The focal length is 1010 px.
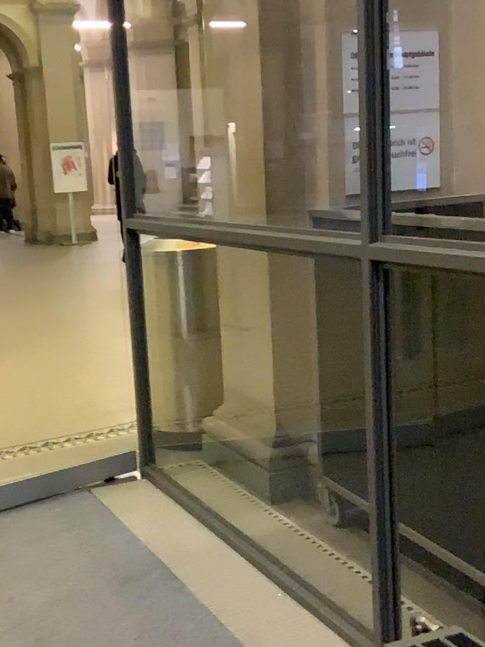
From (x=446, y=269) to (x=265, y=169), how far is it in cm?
186

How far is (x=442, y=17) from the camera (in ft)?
13.3

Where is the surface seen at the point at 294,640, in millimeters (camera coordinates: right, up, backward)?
(148, -908, -2887)

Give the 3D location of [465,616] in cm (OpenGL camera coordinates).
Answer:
(69, -91, -316)

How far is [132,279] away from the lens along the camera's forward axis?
14.1ft

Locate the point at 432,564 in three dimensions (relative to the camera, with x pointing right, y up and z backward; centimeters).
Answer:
(62, -79, -332)

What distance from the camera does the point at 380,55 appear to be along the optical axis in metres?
2.39

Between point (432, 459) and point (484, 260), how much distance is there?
42.5 inches

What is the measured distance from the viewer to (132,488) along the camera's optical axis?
4338 mm

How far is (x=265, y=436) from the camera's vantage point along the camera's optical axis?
417 cm

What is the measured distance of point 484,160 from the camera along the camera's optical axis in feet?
14.3

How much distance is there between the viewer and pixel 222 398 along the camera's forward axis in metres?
4.58

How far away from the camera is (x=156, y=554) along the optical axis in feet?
11.8

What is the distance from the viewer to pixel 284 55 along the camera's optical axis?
12.6 ft
